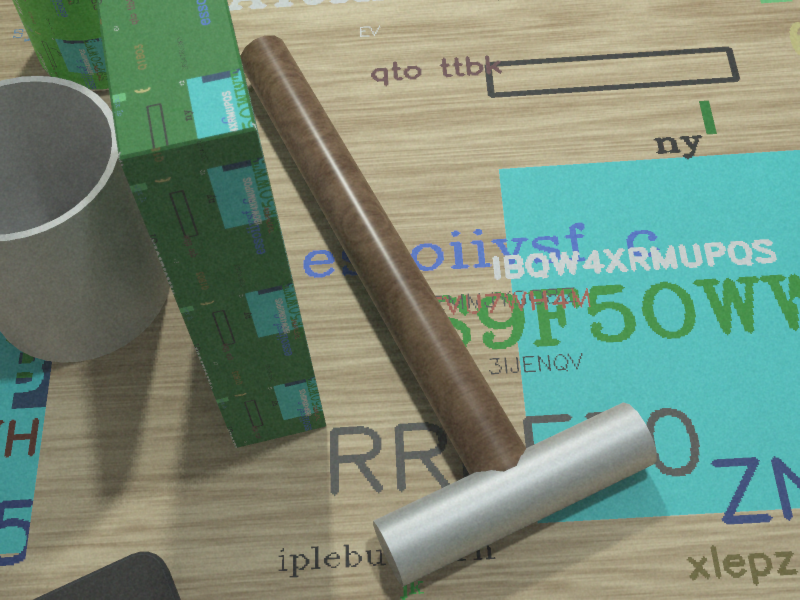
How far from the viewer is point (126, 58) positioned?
0.338 metres

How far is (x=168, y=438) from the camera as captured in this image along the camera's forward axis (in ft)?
1.586

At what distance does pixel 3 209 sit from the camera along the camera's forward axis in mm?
516

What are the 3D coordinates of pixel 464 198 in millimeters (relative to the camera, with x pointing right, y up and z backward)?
(30, 47, -542)

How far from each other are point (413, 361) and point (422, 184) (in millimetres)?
108

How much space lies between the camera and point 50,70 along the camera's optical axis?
1.915 ft

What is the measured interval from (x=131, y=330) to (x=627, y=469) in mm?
219

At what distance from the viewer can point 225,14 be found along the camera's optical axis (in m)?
0.346

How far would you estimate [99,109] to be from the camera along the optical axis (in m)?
0.462

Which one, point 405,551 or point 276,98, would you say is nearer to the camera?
point 405,551

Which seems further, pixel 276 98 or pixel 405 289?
pixel 276 98

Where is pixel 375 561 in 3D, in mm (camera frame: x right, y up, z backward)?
(-10, -102, -451)

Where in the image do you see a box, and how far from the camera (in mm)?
(210, 207), 345 mm

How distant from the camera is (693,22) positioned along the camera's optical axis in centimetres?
59.4

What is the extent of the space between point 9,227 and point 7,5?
0.165 metres

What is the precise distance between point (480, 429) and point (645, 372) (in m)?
0.084

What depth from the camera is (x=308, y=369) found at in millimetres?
439
